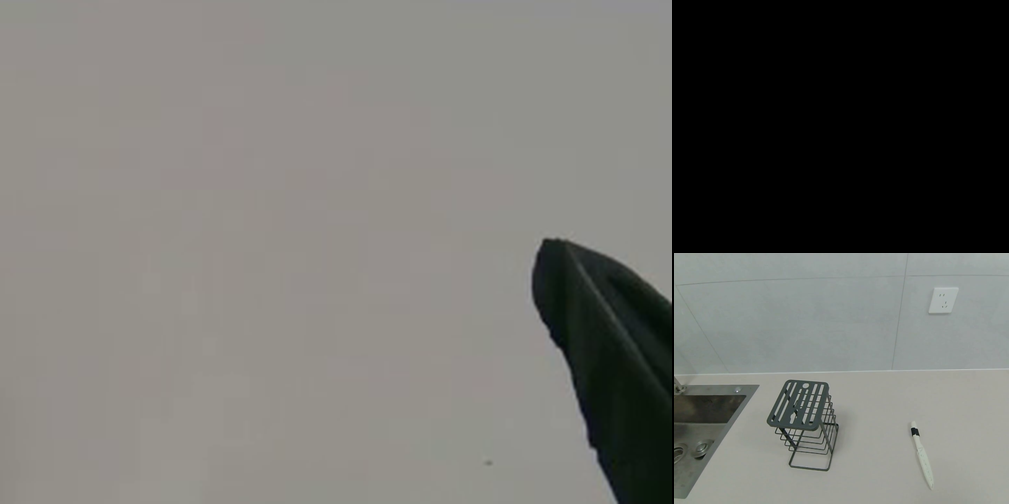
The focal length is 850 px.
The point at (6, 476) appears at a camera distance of 299 millimetres.
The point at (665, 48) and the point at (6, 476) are 435 millimetres apart.
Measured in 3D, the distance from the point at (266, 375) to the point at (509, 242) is 139 millimetres.
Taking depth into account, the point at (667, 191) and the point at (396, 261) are 147 millimetres apart.
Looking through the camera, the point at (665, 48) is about 535 millimetres away.
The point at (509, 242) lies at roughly 418 millimetres from the camera.
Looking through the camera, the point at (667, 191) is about 455 millimetres away.
